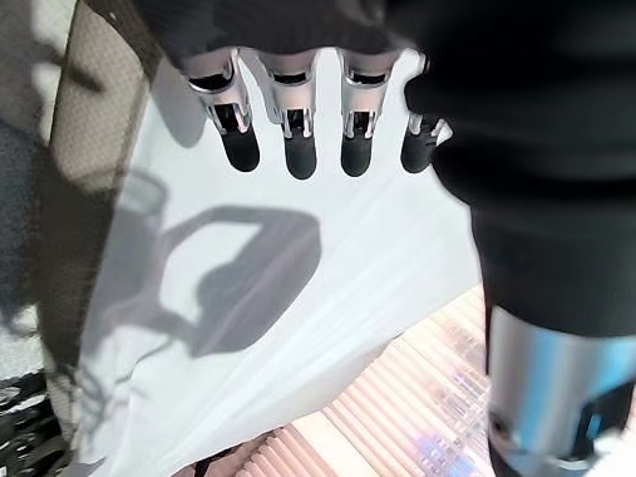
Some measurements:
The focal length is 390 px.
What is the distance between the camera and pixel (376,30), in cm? Approximately 7.9 centimetres.
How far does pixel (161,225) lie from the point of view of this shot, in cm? Looks like 23.3 centimetres.
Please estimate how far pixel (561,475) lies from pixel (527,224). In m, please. Around 0.058 metres, point to point.
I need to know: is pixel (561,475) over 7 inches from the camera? no
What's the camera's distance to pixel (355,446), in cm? The camera is 159.5 centimetres from pixel (355,446).
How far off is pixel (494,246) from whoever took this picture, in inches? About 2.8 inches.
